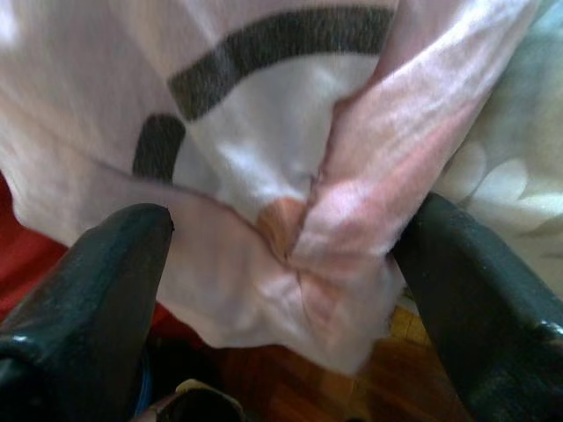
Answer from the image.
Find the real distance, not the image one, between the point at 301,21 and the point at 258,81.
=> ~0.6 inches
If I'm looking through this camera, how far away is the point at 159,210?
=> ~3.6 inches
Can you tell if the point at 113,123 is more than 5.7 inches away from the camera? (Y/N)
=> N
